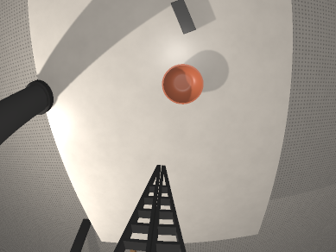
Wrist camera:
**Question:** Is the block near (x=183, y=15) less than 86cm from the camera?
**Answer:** Yes

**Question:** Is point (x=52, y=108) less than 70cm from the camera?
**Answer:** Yes

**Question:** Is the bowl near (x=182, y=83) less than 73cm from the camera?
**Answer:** Yes

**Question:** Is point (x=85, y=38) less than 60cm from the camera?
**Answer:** Yes

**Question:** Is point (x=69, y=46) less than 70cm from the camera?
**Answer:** Yes

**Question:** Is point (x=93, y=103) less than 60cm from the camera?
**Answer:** Yes

